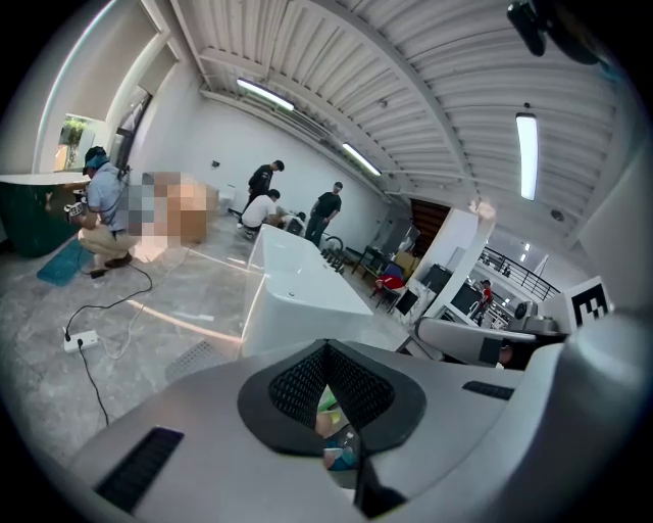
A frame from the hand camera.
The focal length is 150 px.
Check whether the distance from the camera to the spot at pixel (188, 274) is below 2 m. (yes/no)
yes
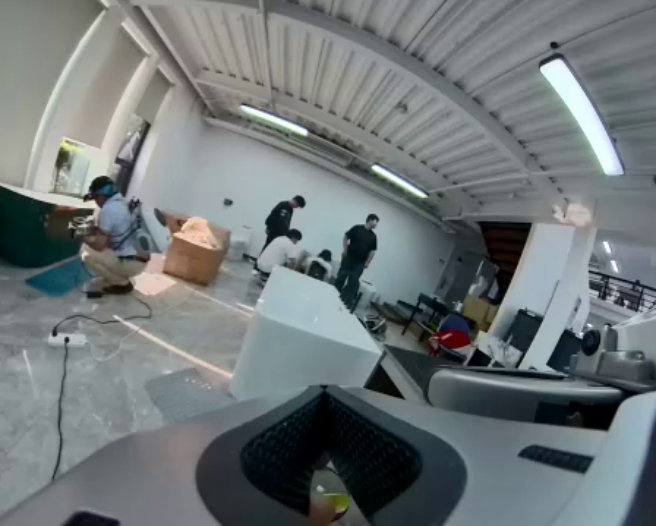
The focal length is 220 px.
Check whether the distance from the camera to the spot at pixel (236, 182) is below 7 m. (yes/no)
yes
